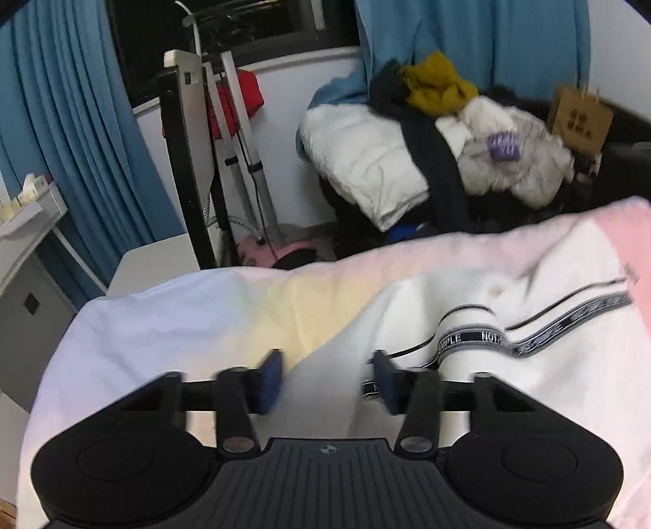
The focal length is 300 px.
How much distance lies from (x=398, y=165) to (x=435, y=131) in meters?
0.172

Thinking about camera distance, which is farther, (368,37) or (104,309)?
(368,37)

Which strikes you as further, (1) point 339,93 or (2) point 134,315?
(1) point 339,93

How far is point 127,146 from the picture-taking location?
0.968 metres

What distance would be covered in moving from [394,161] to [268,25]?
866mm

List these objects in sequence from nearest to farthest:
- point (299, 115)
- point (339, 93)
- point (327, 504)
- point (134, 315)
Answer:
point (327, 504) → point (134, 315) → point (339, 93) → point (299, 115)

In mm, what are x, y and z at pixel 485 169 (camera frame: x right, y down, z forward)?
(424, -314, 714)

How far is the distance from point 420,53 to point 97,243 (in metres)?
1.661

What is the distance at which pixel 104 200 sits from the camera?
1.052 meters

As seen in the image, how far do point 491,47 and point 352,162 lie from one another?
41.01 inches

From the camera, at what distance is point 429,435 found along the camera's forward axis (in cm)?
6.4

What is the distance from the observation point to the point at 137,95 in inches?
36.02

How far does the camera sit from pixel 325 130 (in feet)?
2.599

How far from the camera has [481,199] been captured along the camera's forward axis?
780 mm

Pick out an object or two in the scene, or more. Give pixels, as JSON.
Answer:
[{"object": "white garment", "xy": [509, 326]}]

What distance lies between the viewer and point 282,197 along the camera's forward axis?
129.7cm

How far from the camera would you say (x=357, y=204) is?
2.413 feet

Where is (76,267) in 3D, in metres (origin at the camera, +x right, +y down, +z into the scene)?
(-1.352, -0.094, 1.205)
